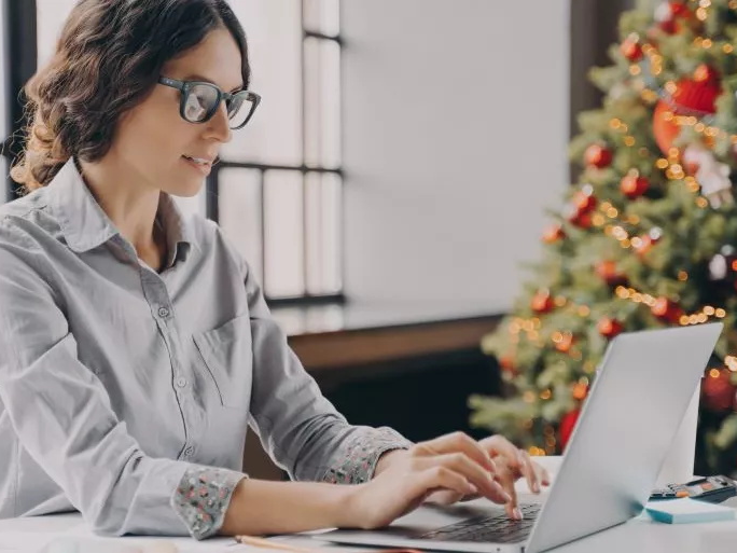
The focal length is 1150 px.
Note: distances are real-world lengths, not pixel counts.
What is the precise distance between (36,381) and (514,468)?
0.54 m

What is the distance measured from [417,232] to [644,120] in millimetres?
1189

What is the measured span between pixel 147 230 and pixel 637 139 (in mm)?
2038

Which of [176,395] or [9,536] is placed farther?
[176,395]

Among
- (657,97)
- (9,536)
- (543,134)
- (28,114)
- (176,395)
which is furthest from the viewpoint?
(543,134)

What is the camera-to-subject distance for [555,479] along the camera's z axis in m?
0.95

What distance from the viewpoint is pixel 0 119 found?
288 centimetres

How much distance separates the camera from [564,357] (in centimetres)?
326

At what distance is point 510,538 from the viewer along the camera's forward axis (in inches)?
41.5

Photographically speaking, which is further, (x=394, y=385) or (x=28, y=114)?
(x=394, y=385)

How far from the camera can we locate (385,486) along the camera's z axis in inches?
43.5

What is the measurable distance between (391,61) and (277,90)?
45 centimetres

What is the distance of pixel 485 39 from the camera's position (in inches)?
160

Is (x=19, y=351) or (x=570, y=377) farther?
(x=570, y=377)

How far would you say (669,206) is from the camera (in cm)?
304

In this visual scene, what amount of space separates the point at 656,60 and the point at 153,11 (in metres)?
2.14

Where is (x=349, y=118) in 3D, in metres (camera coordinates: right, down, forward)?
(-0.07, -0.59, 4.34)

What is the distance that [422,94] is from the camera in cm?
419

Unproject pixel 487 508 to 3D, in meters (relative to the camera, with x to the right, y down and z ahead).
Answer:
(0.13, 0.25, 1.24)

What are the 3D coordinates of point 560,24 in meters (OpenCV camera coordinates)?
(0.64, -0.84, 3.87)

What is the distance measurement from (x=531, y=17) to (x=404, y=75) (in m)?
0.52

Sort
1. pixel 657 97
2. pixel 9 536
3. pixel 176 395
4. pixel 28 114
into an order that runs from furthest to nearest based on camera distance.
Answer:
pixel 657 97, pixel 28 114, pixel 176 395, pixel 9 536

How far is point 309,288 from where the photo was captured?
4245 millimetres
